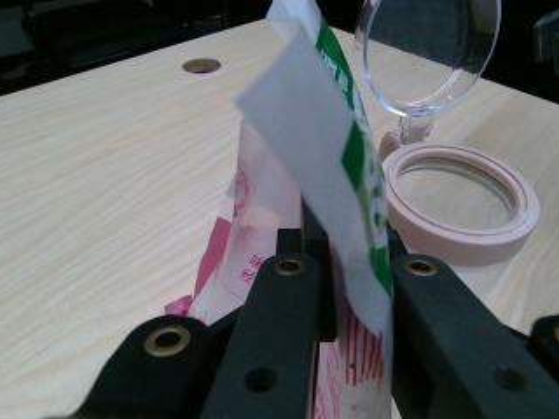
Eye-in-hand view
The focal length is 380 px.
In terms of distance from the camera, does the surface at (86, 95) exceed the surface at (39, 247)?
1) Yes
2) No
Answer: 1
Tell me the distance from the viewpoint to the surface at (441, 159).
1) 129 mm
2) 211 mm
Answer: 2
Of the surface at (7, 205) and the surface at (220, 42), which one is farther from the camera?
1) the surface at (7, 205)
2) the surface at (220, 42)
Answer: 2
